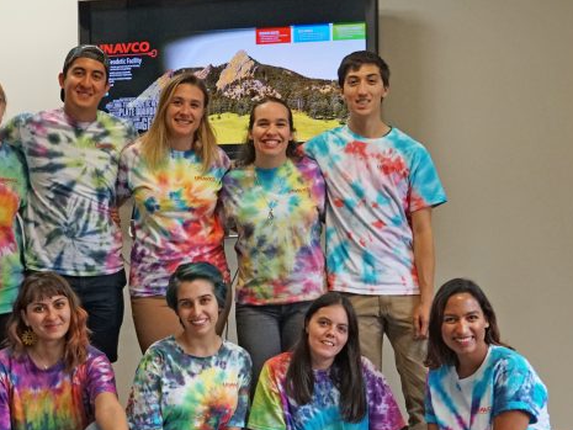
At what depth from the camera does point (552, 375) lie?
4.57 meters

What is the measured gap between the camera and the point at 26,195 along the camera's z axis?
3.44 m

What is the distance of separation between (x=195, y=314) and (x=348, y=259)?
848 mm

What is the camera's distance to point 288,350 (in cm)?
339

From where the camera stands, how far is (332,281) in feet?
11.9

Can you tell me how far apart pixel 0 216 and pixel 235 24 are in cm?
166

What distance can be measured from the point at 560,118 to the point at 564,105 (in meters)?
0.06

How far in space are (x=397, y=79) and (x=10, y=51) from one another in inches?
72.1

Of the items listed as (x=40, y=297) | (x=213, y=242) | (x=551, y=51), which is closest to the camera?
(x=40, y=297)

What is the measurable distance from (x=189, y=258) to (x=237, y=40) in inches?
61.0

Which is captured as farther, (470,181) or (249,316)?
(470,181)

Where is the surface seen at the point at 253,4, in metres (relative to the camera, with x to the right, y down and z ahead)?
(-0.15, -0.91, 4.60)

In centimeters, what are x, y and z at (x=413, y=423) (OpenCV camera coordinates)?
(45, 74, 375)

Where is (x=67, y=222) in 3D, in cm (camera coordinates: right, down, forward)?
(-72, 2, 340)

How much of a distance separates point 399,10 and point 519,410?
2.19 meters

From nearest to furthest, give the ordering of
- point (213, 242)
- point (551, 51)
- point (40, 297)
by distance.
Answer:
point (40, 297) < point (213, 242) < point (551, 51)

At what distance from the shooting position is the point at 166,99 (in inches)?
132

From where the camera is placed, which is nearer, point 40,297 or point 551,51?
point 40,297

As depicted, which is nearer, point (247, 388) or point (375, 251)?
point (247, 388)

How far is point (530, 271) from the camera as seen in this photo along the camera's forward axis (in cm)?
458

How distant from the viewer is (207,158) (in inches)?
134

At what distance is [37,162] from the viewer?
11.2 feet

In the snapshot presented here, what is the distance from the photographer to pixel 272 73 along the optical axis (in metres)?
4.55
